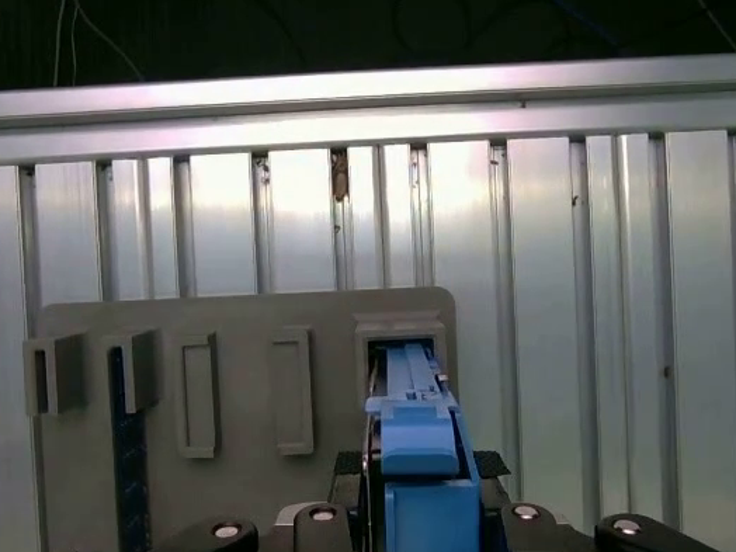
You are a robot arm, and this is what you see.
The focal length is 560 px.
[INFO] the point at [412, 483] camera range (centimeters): 12.4
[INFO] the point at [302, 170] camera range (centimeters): 27.9
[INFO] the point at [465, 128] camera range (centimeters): 27.5
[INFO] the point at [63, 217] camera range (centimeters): 28.4
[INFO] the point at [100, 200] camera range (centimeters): 28.5
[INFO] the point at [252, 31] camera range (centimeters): 108.6
